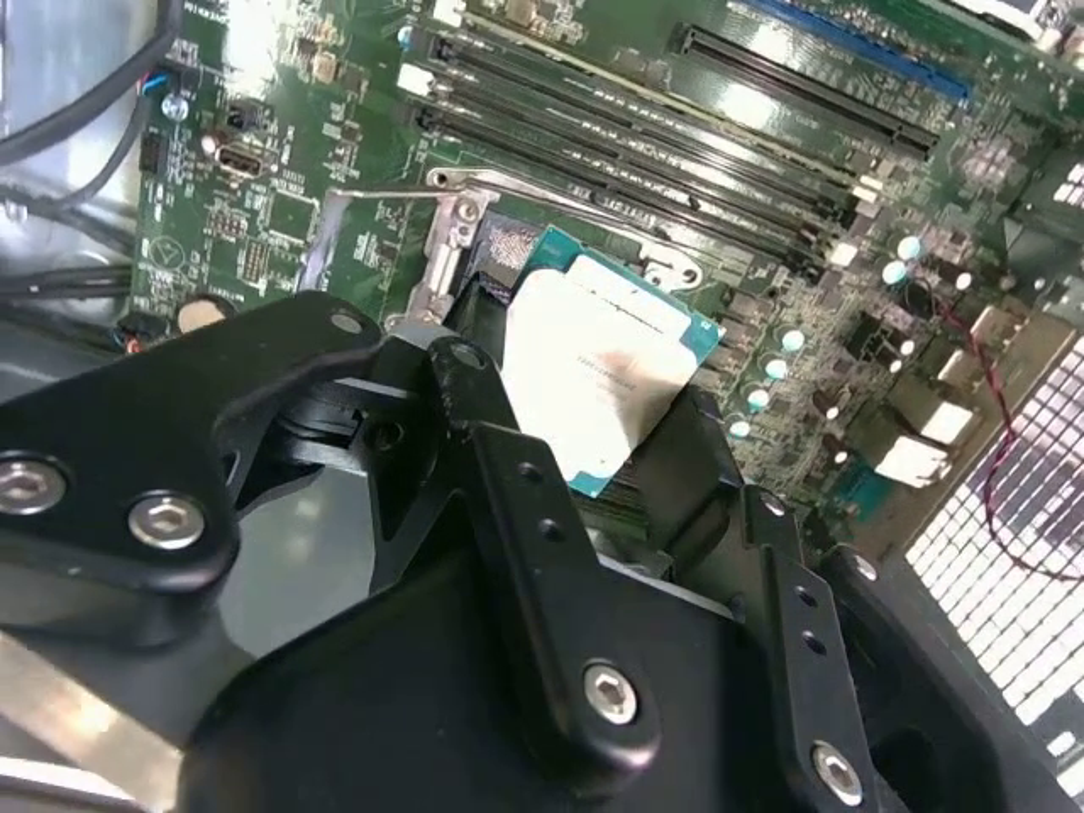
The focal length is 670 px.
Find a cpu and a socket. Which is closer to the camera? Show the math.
Cpu: at (610, 373), depth ~ 14.5 cm
Socket: at (495, 254), depth ~ 23.7 cm
Depths: 14.5 < 23.7
Answer: cpu
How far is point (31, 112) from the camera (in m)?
0.231
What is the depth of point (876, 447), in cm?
25.5
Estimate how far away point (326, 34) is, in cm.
20.8
